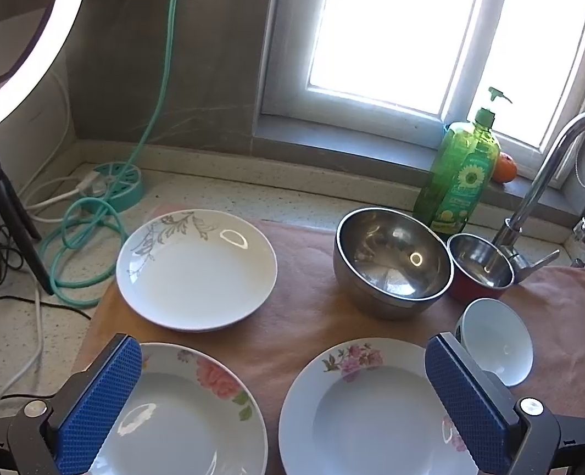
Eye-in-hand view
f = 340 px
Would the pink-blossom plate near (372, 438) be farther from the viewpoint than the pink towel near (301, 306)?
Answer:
no
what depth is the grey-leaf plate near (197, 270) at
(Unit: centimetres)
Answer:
roughly 37.8 cm
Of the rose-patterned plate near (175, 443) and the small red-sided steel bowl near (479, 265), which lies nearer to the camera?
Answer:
the rose-patterned plate
